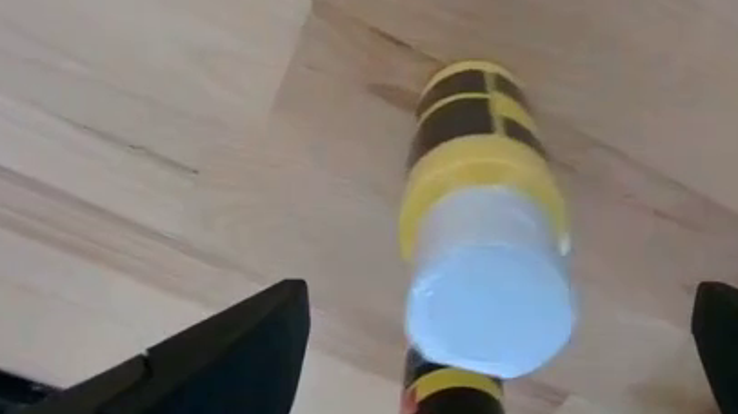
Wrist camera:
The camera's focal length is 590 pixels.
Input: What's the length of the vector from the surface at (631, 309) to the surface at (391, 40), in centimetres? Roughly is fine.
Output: 13
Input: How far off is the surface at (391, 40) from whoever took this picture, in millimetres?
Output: 170
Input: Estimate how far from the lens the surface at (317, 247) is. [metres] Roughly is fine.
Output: 0.21
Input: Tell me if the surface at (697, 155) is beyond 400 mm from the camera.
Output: no
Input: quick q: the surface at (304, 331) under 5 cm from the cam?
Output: no
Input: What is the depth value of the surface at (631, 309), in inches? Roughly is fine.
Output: 8
